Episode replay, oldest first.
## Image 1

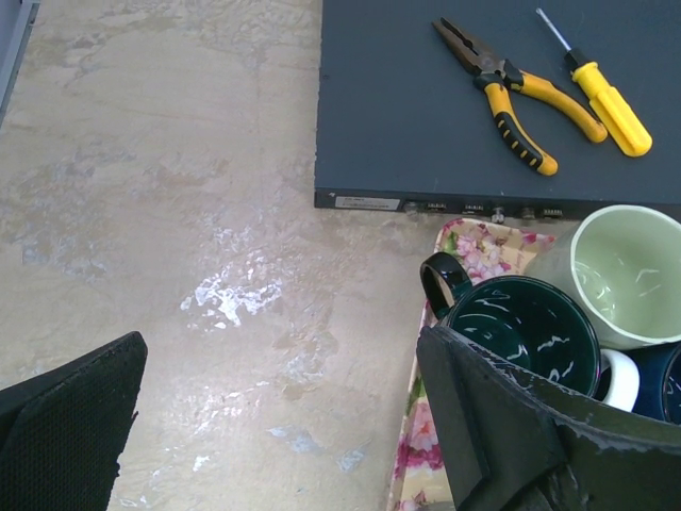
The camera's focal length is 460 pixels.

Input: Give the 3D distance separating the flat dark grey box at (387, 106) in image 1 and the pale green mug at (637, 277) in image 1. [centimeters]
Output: 21.9
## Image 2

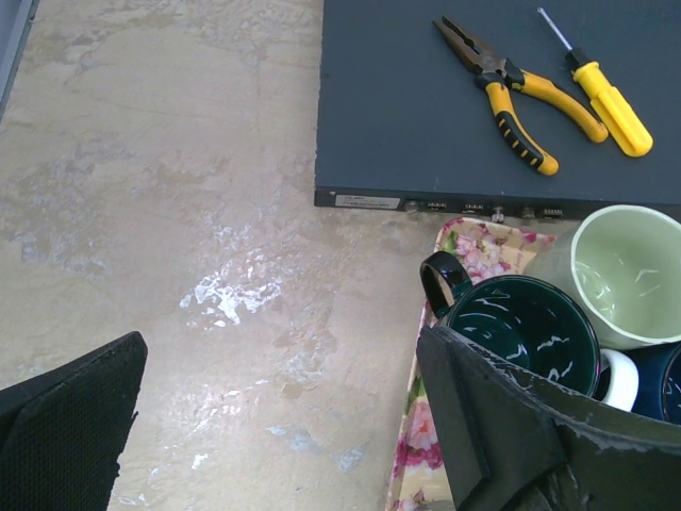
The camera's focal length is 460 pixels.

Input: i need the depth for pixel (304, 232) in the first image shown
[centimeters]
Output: 37.6
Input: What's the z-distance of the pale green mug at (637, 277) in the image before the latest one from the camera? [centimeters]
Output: 33.0
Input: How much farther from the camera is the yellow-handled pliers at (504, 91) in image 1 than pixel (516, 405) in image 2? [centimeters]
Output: 27.5
